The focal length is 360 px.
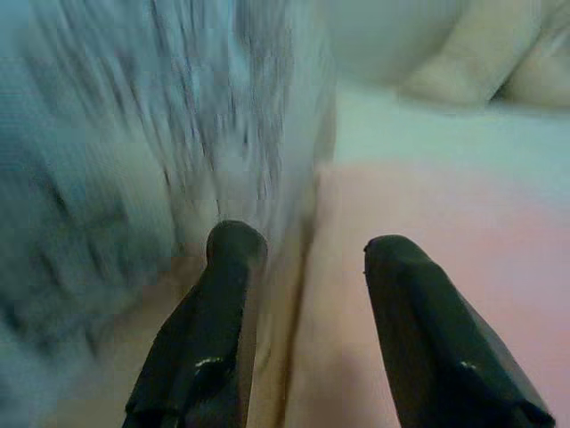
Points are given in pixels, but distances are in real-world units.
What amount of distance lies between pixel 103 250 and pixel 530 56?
46.24 inches

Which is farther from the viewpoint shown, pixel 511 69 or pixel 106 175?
pixel 511 69

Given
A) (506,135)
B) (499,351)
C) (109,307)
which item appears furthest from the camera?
(506,135)

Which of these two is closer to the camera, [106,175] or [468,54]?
[106,175]

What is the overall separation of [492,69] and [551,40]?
0.557 feet

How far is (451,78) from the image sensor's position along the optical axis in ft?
3.07

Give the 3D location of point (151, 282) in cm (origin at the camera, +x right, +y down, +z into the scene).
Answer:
(-3.7, 1.8, 9.9)

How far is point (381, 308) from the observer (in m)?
0.09

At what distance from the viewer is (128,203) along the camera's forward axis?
83 millimetres

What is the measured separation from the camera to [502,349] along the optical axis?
0.209ft

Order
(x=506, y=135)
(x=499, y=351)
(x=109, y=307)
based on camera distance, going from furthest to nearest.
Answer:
(x=506, y=135)
(x=109, y=307)
(x=499, y=351)

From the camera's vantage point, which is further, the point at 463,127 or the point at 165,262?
the point at 463,127

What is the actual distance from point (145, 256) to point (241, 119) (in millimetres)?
68

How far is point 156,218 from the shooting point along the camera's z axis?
0.09 meters

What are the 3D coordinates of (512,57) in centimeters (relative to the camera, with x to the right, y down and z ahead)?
(58.3, -40.9, 93.5)

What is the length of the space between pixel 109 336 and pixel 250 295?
0.04 meters

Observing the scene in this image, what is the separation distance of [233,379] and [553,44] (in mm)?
1213

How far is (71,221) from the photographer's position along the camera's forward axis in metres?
0.07

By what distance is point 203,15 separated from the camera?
108 millimetres

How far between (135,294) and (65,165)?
0.129 feet

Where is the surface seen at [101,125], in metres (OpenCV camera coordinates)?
(-0.038, -0.019, 0.075)

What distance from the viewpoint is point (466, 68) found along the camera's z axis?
0.94 m

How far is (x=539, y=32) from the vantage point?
36.53 inches
